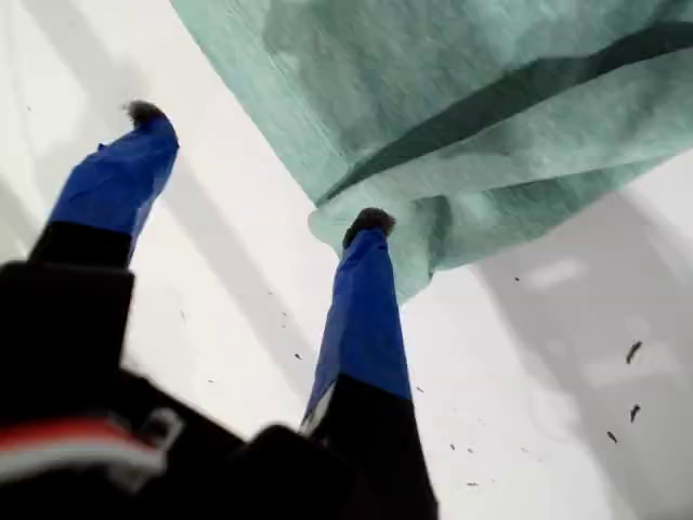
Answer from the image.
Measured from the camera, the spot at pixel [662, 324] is 19 centimetres away.
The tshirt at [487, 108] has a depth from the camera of 18 centimetres.
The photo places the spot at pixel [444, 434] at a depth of 28 centimetres.
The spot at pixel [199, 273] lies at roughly 30 centimetres from the camera.
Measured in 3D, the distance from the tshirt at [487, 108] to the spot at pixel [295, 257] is 12 centimetres.
